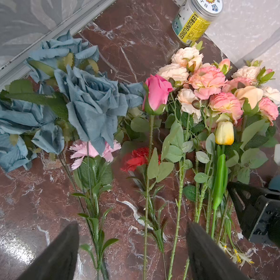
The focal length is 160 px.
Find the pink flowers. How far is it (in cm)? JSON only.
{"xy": [216, 97], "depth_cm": 31.4}
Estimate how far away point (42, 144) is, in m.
0.218
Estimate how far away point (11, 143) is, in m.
0.214
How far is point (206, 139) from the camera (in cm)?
32.9
